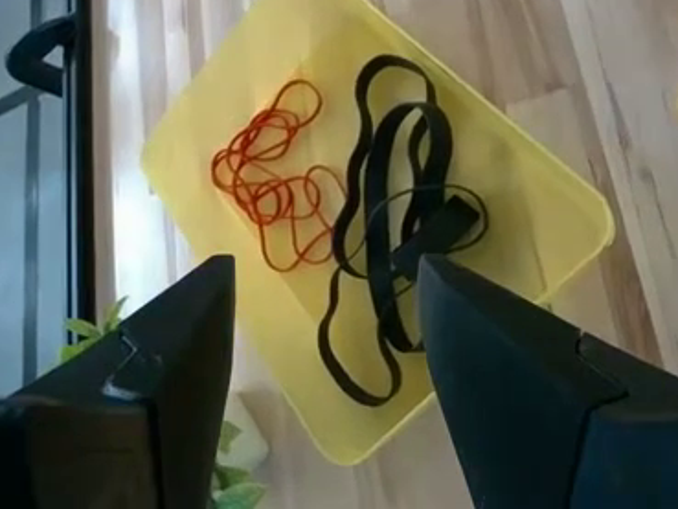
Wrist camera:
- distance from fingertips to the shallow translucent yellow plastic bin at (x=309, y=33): 34 cm
